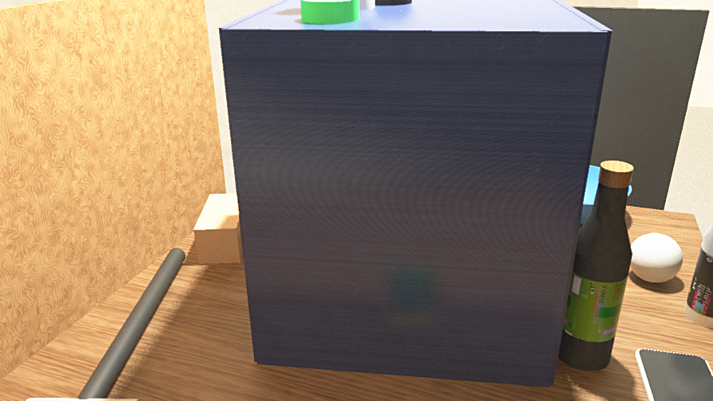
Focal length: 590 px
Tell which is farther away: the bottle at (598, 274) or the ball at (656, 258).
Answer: The ball
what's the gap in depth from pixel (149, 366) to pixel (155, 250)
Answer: 45.7 cm
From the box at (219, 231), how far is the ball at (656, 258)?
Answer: 59.6 cm
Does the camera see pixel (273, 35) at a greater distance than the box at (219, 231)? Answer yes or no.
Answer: No
